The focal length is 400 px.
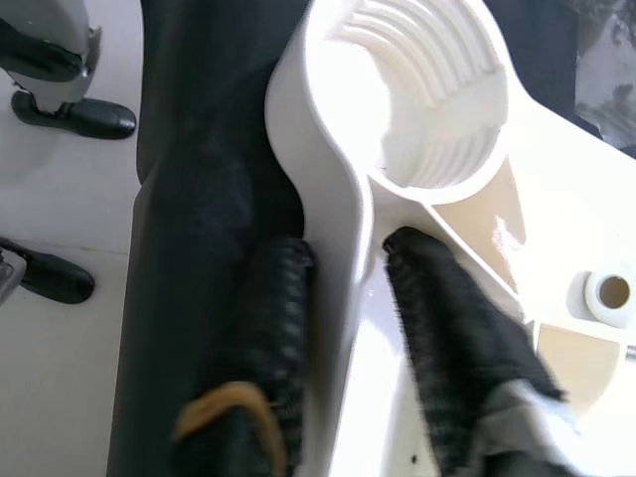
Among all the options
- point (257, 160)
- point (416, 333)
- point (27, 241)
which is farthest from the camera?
point (27, 241)

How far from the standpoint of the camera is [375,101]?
0.440 feet

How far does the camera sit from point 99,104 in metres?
0.659

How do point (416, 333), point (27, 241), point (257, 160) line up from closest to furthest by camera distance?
point (416, 333)
point (257, 160)
point (27, 241)

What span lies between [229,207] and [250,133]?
0.79 inches

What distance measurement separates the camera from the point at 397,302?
0.087 m

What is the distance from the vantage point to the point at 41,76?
0.399 m

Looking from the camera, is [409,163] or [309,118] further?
[409,163]

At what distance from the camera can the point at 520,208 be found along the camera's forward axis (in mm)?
137

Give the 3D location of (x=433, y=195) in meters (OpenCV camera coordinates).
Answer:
(0.028, -0.010, 0.096)

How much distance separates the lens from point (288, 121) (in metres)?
0.101

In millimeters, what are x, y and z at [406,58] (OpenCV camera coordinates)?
(29, -58, 130)

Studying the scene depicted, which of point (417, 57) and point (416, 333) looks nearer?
point (416, 333)

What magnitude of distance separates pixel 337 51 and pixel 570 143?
0.087 m

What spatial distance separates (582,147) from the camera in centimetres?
14.2

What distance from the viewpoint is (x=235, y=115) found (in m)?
0.103

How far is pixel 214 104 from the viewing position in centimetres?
10.3

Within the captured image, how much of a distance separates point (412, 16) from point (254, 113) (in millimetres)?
57

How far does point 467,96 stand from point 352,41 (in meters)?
0.041

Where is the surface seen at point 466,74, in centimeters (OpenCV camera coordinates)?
(4.7, -5.1, 12.7)

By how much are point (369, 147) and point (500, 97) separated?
4.3 cm

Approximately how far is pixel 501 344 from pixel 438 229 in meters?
0.036
